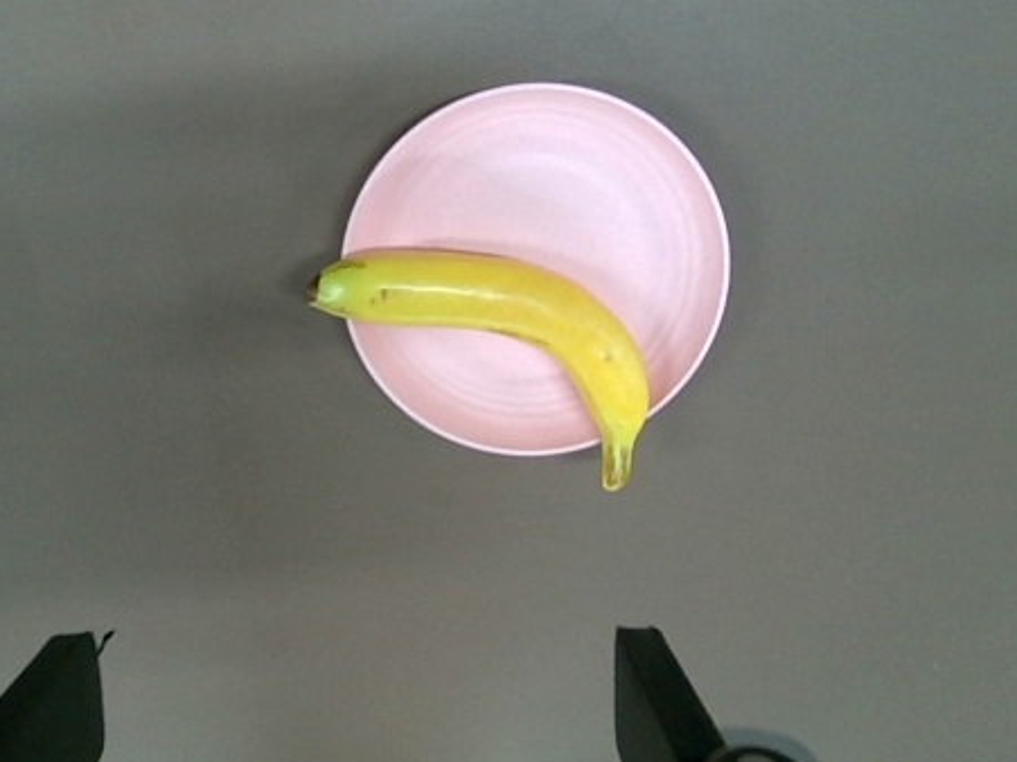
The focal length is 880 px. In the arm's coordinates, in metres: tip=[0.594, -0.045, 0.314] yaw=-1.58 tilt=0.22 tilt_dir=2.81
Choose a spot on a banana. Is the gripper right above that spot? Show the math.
Banana: pixel (447, 289)
Spot straight below the gripper: (427, 269)
Error right in the picture ≈ 0.010 m
Error up in the picture ≈ -0.009 m
Picture right, in the arm's axes = (cos(yaw), sin(yaw)) = (cos(-1.58), sin(-1.58)) = (-0.009, -1.000)
Picture up, in the arm's axes = (-sin(yaw), cos(yaw)) = (1.000, -0.009)
Move = error right · picture right + error up · picture up = 0.010 · (-0.009, -1.000) + (-0.009) · (1.000, -0.009) = (-0.009, -0.010) m
New position = tip + move = (0.594, -0.045) + (-0.009, -0.010) = (0.585, -0.055) m
Distance to move = √((-0.009)² + (-0.010)²) = 0.013 m
Lined up (within 0.02 m)? 0.013 < 0.02, so yes
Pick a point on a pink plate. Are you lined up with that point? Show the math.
Pink plate: pixel (558, 176)
Spot straight below the gripper: (427, 269)
Error right in the picture ≈ 0.066 m
Error up in the picture ≈ 0.039 m
Picture right, in the arm's axes = (cos(yaw), sin(yaw)) = (cos(-1.58), sin(-1.58)) = (-0.009, -1.000)
Picture up, in the arm's axes = (-sin(yaw), cos(yaw)) = (1.000, -0.009)
Move = error right · picture right + error up · picture up = 0.066 · (-0.009, -1.000) + 0.039 · (1.000, -0.009) = (0.038, -0.066) m
New position = tip + move = (0.594, -0.045) + (0.038, -0.066) = (0.632, -0.111) m
Distance to move = √(0.038² + (-0.066)²) = 0.076 m
Lined up (within 0.02 m)? 0.076 ≥ 0.02, so no
